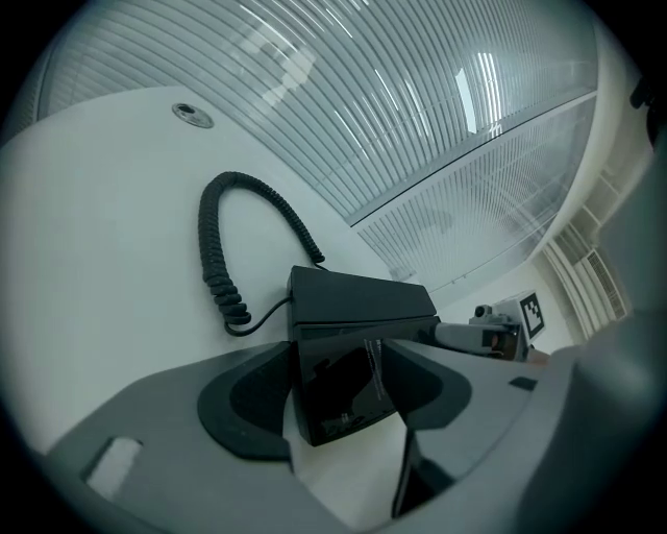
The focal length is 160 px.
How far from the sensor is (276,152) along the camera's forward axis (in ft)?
0.969

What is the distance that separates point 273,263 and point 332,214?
0.275 metres

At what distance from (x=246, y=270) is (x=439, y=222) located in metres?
0.696

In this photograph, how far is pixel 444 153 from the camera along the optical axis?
0.343 meters

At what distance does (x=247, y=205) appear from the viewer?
14.4cm

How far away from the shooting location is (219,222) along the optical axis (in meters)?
0.108

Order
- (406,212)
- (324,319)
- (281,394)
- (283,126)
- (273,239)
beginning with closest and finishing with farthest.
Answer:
(281,394) < (324,319) < (273,239) < (283,126) < (406,212)

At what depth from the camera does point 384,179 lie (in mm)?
400

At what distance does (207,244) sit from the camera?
0.266 feet

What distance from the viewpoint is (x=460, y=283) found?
1147mm

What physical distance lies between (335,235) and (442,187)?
0.420 metres

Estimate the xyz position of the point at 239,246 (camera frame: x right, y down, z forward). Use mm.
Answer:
(-78, -16, 117)

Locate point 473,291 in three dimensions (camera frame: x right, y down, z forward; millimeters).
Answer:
(1604, 291, 1456)

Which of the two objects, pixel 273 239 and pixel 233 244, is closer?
pixel 233 244

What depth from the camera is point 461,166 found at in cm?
33.6

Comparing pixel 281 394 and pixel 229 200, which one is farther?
pixel 229 200

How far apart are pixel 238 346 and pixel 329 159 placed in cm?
39.9

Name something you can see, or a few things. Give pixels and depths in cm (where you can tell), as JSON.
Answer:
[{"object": "cord", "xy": [220, 256]}, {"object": "telephone", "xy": [355, 309], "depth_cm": 12.2}]
